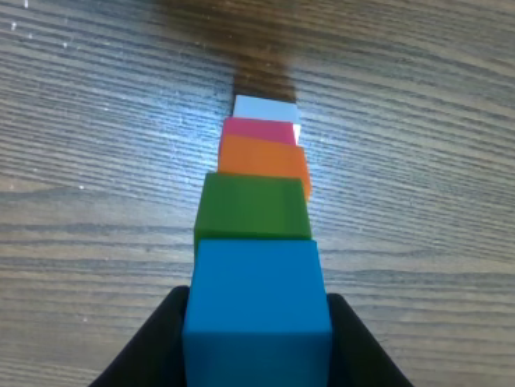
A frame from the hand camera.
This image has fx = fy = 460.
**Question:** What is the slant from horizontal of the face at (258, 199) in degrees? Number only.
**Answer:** 86

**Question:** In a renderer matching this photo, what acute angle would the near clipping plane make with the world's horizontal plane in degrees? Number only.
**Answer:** 29

